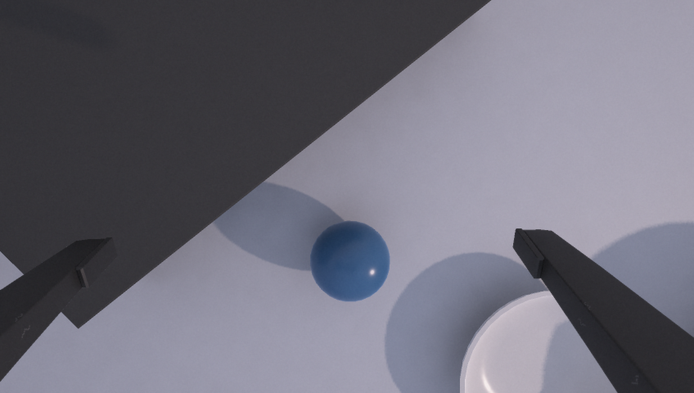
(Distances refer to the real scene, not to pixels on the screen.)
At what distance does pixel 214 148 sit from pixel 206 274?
0.328ft

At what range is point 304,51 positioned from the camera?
0.171m

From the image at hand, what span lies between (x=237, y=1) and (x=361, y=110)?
0.095 meters

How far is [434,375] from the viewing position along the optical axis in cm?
26.9

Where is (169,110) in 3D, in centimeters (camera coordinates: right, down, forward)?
(-6.9, -3.3, 16.8)

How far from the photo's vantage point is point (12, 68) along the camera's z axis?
0.160m

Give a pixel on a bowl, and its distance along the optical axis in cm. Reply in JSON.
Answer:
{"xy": [530, 352], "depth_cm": 27.0}

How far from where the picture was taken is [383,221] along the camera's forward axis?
0.827ft

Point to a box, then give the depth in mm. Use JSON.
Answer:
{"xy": [176, 112], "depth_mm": 168}

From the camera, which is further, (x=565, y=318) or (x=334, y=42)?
(x=565, y=318)

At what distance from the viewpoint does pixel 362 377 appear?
264 mm

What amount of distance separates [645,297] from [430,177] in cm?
16.6

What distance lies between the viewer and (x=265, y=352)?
25.4 centimetres

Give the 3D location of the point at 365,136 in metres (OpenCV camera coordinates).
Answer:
(0.010, -0.034, 0.244)

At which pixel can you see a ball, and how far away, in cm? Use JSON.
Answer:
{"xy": [349, 261], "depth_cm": 20.9}

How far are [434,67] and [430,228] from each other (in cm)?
9.3

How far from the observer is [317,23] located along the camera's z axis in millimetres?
170

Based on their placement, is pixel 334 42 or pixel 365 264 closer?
pixel 334 42

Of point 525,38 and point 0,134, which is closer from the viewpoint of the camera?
point 0,134

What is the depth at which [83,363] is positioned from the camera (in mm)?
243
